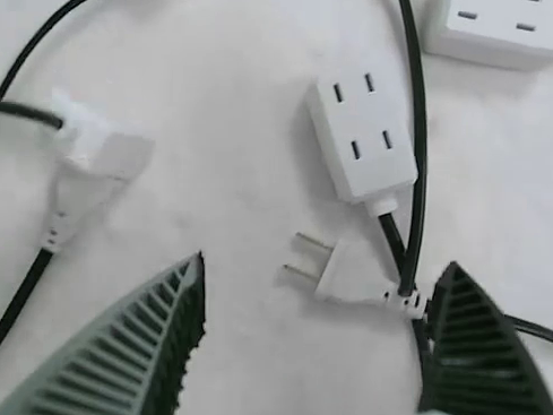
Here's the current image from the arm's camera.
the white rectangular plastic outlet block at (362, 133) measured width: 0.028 metres
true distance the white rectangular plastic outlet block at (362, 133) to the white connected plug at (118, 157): 0.082 metres
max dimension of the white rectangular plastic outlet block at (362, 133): 0.046 metres
